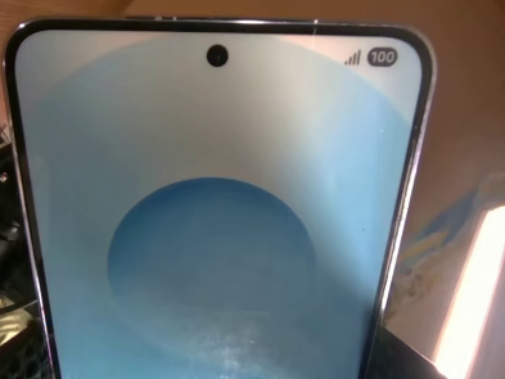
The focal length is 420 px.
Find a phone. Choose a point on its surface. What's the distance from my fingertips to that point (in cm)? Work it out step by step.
Where the fingertips would meet: pixel (205, 345), depth ≈ 9.5 cm
Phone: pixel (217, 136), depth ≈ 7.3 cm
Ahead = object depth − fingertip depth = 7.3 − 9.5 = -2.2 cm
Right of the fingertips ≈ 0.2 cm
Down from the fingertips ≈ -4.4 cm
Distance = √(ahead² + right² + down²) = √((-2.2)² + 0.2² + (-4.4)²) = 4.9 cm
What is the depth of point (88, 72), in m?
0.070
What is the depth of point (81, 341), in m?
0.086
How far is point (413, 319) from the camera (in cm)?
232.8
